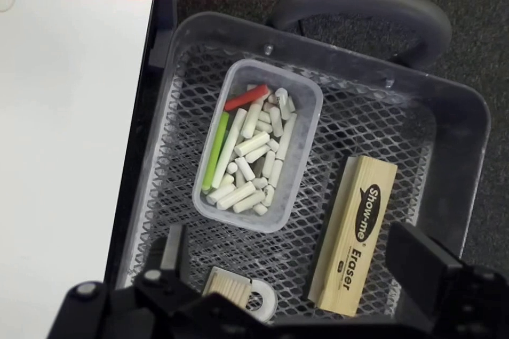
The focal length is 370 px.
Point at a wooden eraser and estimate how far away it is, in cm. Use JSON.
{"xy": [355, 240], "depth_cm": 34.4}
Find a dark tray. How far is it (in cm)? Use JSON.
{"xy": [456, 170], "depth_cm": 35.0}
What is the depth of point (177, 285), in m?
0.109
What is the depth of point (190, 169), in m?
0.359
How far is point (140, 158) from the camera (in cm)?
34.0
